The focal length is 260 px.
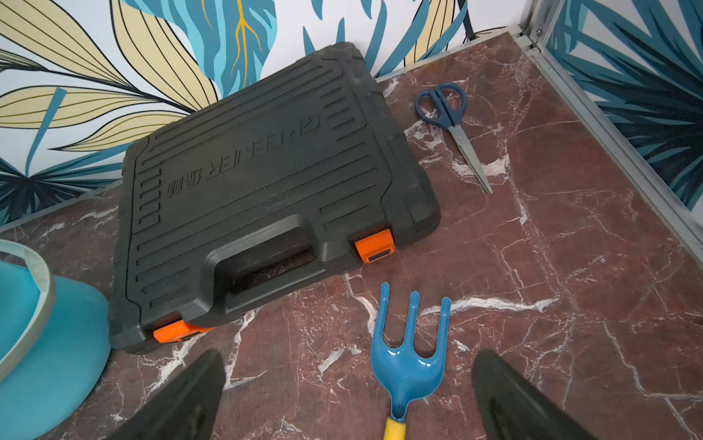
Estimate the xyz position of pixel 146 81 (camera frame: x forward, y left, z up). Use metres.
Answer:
(0.361, 0.293, 0.184)

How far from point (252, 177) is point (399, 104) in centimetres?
23.7

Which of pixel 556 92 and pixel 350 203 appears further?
pixel 556 92

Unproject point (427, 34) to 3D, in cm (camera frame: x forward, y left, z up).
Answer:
(40.4, -11.8, 27.0)

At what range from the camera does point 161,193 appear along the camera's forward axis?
32.1 cm

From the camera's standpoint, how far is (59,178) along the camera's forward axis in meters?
0.456

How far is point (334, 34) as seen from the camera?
1.217 ft

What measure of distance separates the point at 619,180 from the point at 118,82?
635 millimetres

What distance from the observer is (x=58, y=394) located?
0.927ft

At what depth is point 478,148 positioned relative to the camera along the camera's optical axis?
0.334 meters

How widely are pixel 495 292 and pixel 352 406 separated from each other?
0.182 m

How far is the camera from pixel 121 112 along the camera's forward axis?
0.389m

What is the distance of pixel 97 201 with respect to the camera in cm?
45.6

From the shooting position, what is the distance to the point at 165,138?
1.165 ft

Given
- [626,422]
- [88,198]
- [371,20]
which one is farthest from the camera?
[88,198]

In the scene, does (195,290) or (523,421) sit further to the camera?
(195,290)

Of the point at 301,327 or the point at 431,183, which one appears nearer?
the point at 301,327

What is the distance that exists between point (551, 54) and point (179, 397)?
58.1cm

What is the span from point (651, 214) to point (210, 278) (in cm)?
45.3

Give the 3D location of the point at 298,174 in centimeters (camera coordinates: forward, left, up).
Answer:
(28.4, 5.9, 4.7)

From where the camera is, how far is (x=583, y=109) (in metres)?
0.339

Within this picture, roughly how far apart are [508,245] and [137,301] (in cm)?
39.7

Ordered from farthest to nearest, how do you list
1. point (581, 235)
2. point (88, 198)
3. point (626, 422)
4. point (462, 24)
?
point (88, 198) > point (462, 24) > point (581, 235) > point (626, 422)
